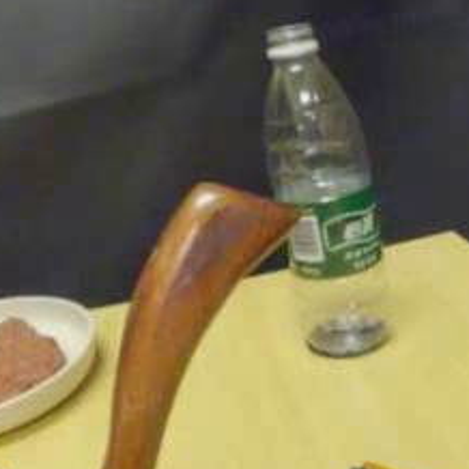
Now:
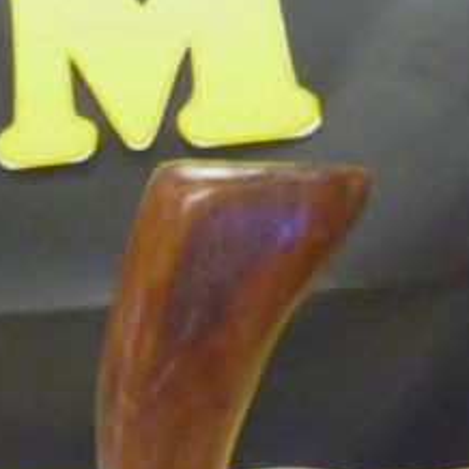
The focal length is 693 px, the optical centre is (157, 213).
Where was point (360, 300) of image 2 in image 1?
[80, 125]
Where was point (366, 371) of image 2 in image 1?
[103, 199]
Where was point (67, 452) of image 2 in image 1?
out of view
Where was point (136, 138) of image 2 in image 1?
out of view
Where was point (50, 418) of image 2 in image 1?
out of view
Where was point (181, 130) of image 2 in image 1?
out of view
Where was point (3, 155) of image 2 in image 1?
out of view
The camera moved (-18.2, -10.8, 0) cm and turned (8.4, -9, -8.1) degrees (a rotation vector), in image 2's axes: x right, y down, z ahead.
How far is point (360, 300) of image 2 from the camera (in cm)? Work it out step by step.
In image 1: (80, 125)
Lens distortion: too large to triangulate
Depth ≈ 73.2 cm
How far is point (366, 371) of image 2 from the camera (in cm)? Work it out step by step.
In image 1: (103, 199)
Lens distortion: too large to triangulate
Depth ≈ 73.7 cm
